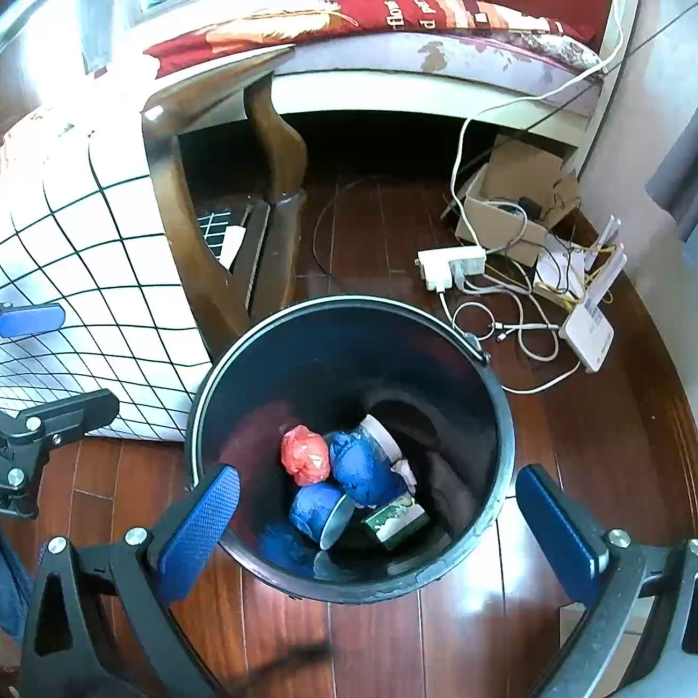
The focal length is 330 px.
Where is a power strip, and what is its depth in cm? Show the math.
Location: (451, 263)
Edges: (450, 247), (455, 284)
Apparent span = √((455 - 450)² + (284 - 247)²) = 37 px
True span ≈ 7.3 cm
Distance = focal length × true span / apparent span = 330 × 7.3 / 37 = 65.1 cm
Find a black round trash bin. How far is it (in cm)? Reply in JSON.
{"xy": [501, 430], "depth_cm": 23.0}
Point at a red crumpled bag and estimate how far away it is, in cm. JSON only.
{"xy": [304, 454], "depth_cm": 36.5}
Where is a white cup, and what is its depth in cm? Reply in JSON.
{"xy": [382, 432], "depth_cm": 40.9}
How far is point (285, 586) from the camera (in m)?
0.166
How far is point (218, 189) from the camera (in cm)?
63.1
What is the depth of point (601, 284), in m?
0.555
